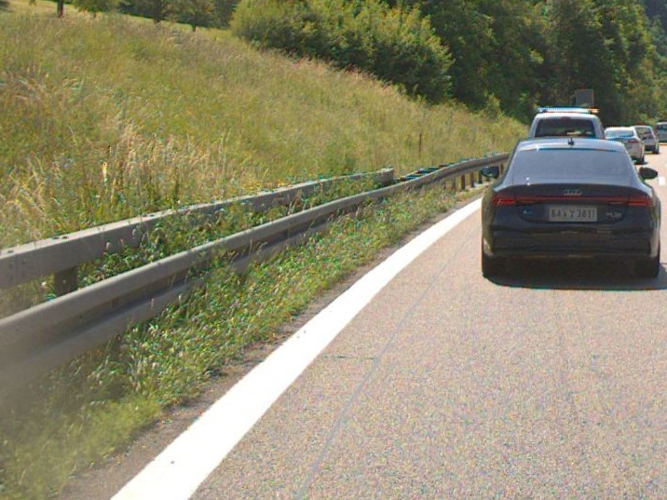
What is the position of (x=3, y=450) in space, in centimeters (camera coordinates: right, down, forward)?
(-128, 74, 623)

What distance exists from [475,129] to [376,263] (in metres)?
51.2

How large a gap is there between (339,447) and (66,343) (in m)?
1.41

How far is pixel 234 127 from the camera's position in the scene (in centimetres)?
3551

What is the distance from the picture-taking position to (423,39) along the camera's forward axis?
79218mm

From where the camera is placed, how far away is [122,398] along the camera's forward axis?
27.7ft

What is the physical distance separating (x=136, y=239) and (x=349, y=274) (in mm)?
6306

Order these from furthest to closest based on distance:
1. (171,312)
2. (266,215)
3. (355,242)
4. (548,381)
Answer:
1. (355,242)
2. (266,215)
3. (171,312)
4. (548,381)

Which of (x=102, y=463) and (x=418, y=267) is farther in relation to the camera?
(x=418, y=267)

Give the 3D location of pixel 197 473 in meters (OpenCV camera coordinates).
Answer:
(-0.59, 0.94, 6.91)

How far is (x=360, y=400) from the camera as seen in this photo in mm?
8601

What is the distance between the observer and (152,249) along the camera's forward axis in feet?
32.1

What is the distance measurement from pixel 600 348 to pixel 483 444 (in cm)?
330

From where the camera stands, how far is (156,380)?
8.30 metres

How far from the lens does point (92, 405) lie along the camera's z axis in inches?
307

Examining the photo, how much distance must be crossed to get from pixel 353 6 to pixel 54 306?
2818 inches

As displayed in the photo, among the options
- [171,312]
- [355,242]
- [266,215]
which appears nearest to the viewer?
[171,312]

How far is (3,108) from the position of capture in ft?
66.5

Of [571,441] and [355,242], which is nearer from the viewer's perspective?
[571,441]

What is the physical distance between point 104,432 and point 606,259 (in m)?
8.39

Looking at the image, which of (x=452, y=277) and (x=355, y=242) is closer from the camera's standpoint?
(x=452, y=277)

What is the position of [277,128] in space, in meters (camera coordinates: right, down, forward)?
(-1.41, -2.94, 38.40)

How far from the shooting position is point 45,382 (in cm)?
773
